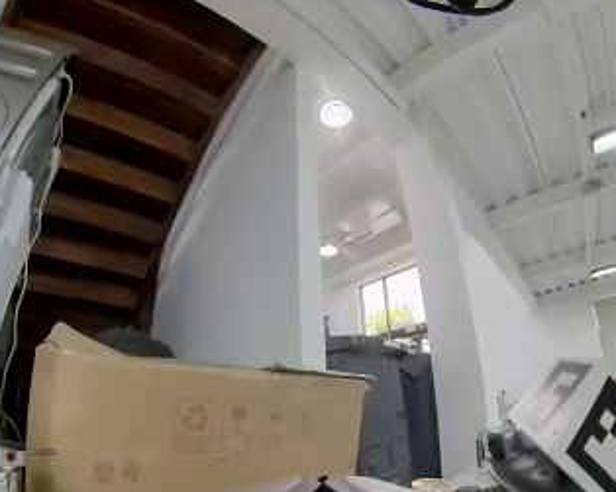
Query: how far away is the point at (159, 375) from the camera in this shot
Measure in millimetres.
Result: 310 millimetres
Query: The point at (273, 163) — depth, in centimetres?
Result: 132.0 centimetres
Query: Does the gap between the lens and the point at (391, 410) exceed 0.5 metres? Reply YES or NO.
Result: YES
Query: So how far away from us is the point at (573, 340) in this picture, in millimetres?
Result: 4196 millimetres
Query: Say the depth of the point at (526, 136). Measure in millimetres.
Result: 2152 millimetres
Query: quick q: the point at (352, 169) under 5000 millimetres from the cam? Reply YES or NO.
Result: YES
